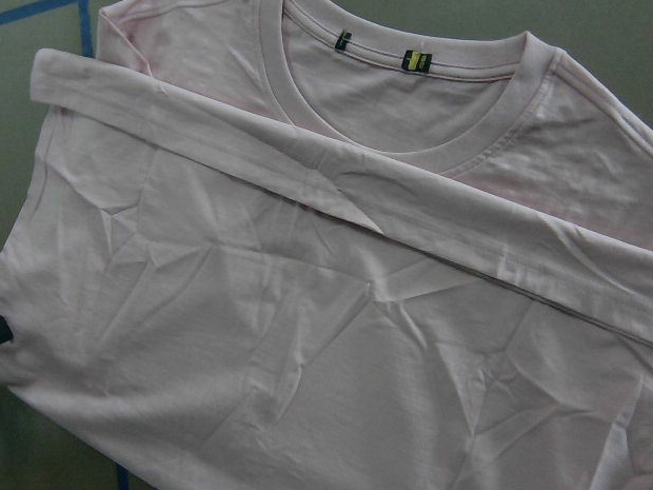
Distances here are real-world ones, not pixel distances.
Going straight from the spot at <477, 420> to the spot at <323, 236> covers 0.147 m.
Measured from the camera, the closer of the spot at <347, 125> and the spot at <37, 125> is the spot at <347, 125>.
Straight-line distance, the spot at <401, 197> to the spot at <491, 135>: 0.065 m.
